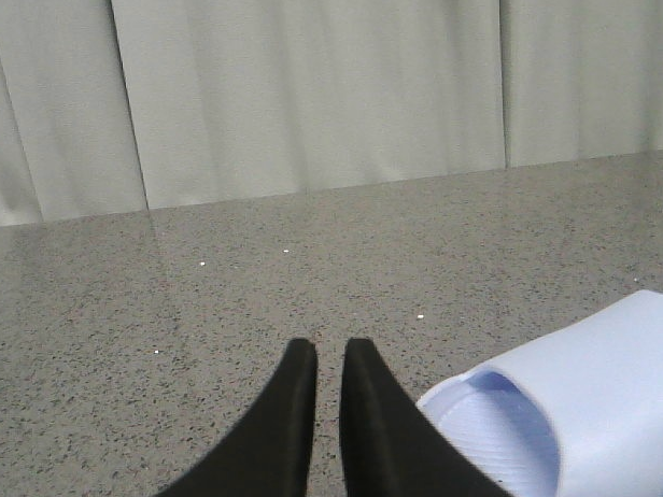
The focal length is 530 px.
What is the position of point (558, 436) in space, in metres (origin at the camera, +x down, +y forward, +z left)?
(0.060, 0.175, -0.073)

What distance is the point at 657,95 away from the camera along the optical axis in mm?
649

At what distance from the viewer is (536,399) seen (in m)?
0.189

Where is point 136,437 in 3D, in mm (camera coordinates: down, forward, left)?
(91, 262, 94)

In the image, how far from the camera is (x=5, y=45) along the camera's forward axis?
0.539 meters

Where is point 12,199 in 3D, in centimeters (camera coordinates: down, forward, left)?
(-5.7, 61.6, 36.9)

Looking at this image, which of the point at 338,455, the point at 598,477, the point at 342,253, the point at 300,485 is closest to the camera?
the point at 300,485

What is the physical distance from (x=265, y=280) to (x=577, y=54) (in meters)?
0.473

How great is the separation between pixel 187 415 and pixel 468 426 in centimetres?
13.9

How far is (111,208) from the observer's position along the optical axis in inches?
24.64

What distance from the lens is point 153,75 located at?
56.9 centimetres

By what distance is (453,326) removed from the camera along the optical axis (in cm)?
32.5

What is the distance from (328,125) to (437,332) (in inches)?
14.94

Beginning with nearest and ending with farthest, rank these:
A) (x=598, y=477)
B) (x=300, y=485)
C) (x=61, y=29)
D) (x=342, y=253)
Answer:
(x=300, y=485)
(x=598, y=477)
(x=342, y=253)
(x=61, y=29)

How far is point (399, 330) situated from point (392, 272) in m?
0.084

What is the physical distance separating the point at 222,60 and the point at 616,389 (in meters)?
0.511

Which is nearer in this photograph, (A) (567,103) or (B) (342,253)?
(B) (342,253)

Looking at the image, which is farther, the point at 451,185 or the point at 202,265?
the point at 451,185

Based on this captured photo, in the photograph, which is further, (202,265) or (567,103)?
(567,103)

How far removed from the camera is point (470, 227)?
18.73 inches

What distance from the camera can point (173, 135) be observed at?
596mm

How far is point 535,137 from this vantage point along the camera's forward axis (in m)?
0.647

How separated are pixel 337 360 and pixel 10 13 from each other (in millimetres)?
495
